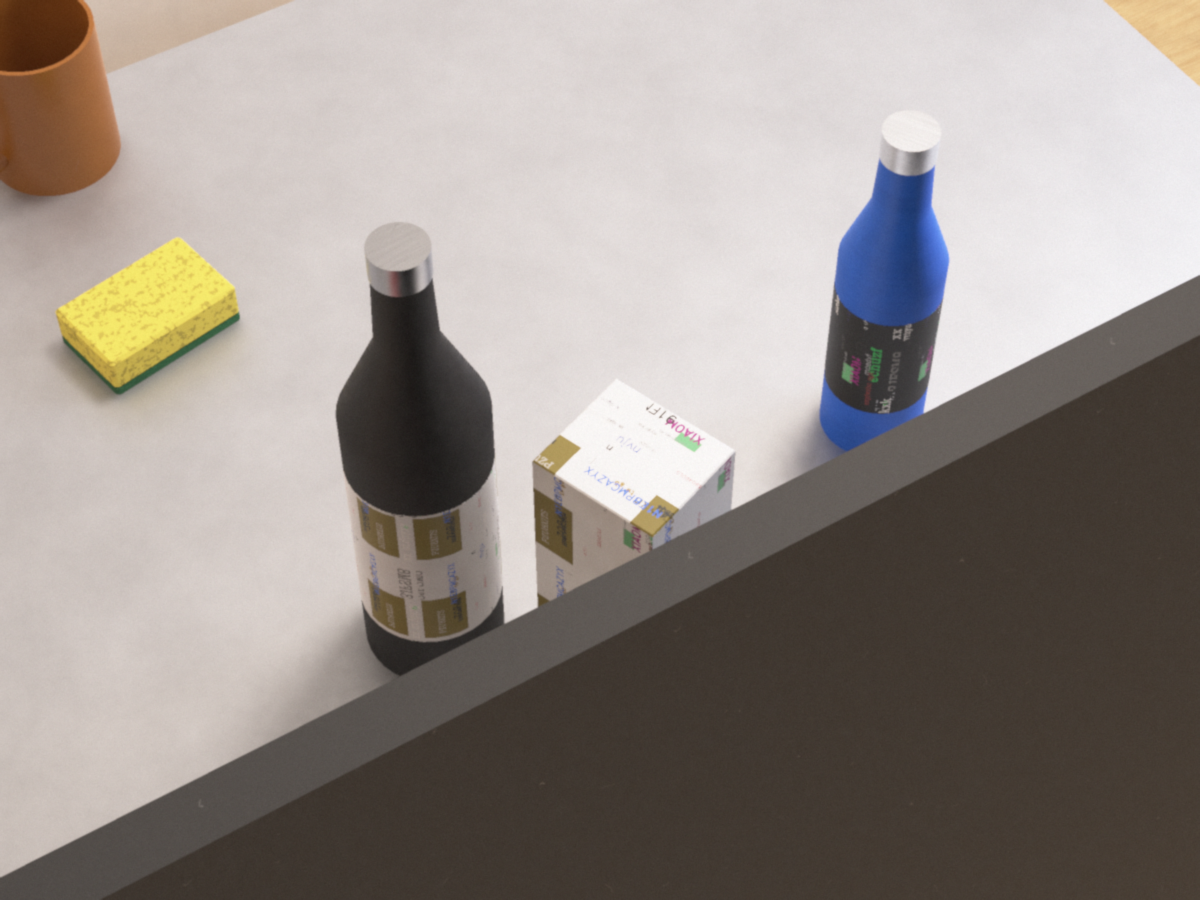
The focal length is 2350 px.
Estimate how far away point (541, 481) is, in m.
1.136
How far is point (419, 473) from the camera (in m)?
1.117
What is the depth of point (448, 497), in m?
1.137
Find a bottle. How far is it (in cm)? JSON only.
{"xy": [418, 468], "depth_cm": 111.4}
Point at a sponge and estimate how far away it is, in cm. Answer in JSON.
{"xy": [148, 315], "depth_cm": 138.5}
